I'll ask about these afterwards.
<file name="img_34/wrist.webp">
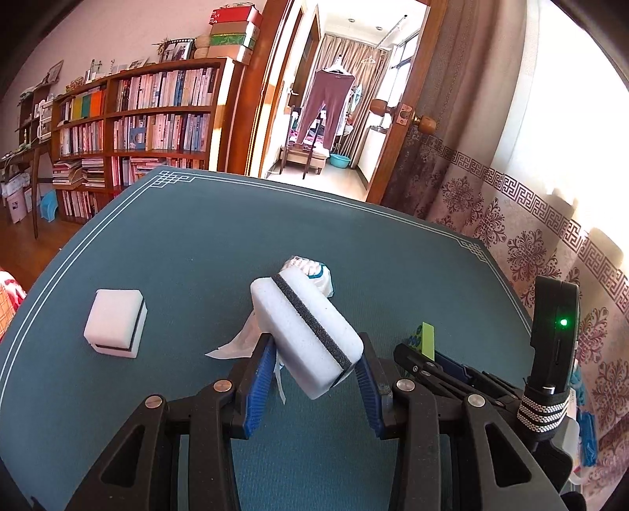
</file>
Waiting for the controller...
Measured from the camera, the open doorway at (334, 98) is 197.1 cm away.
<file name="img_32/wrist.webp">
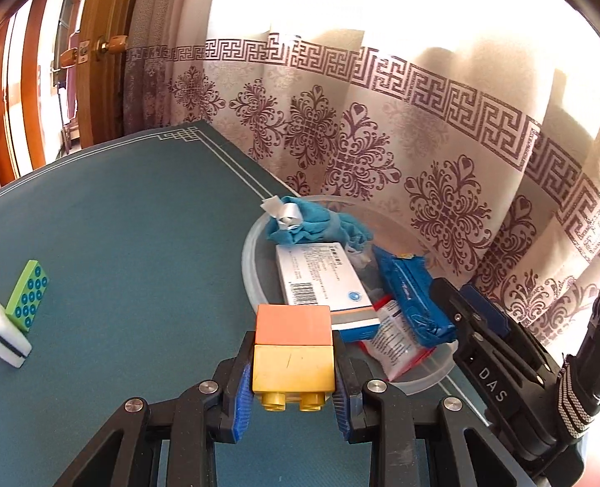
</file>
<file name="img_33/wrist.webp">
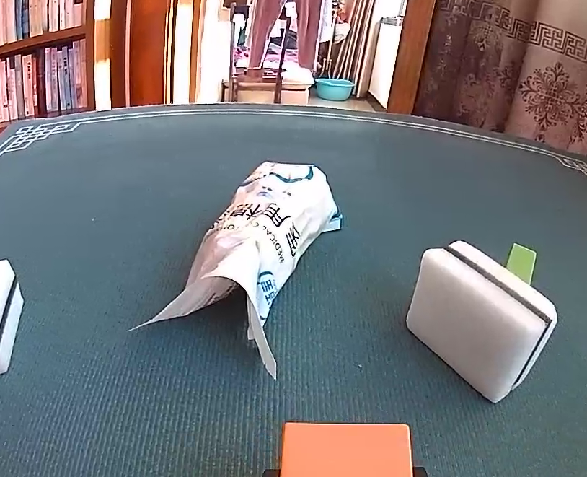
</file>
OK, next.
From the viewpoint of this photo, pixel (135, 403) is 15.6 cm away.
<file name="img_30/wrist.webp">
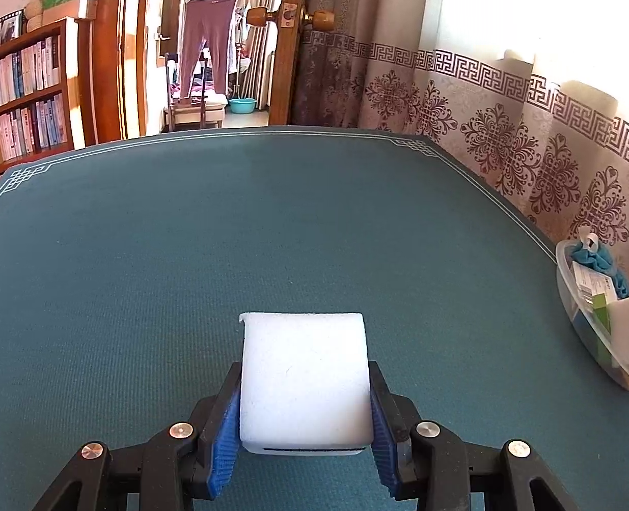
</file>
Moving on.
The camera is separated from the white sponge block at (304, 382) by 9.7 cm.
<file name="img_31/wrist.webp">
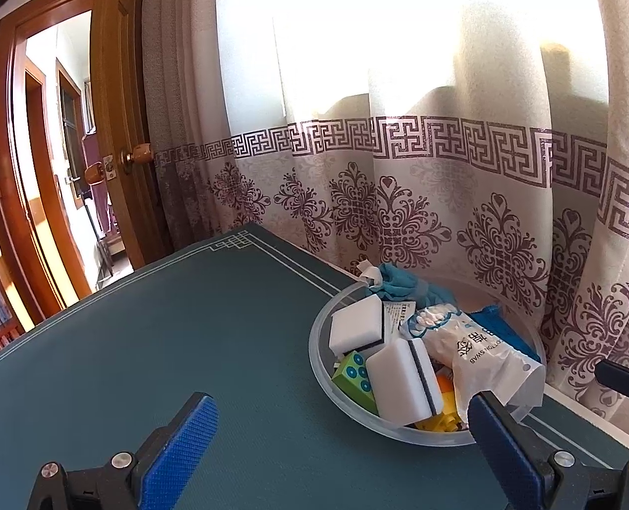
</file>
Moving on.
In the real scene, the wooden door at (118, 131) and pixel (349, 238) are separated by 61.2 cm, point to point.
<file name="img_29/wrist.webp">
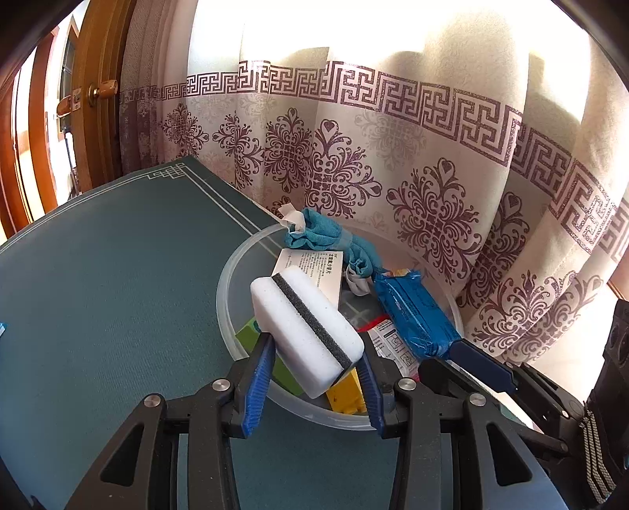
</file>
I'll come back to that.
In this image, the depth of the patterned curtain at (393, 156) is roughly 24.1 cm.
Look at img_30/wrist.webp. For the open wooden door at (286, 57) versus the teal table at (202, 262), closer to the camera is the teal table.
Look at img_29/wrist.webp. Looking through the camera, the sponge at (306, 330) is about 10.1 cm away.
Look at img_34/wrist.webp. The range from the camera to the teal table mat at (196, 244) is 25.8 cm.
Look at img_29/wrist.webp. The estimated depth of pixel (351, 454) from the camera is 13.6 cm.
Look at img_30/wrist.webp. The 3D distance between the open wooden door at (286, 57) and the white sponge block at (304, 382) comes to 62.5 cm.
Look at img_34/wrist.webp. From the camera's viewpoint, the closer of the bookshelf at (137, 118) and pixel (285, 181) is the bookshelf at (137, 118).
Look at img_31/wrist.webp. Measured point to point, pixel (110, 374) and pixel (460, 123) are 48.4 cm apart.
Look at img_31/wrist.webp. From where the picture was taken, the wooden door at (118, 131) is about 59.1 cm away.
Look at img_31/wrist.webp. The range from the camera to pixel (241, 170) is 60.2 cm.
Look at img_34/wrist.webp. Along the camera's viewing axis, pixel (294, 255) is 28.9 cm out.
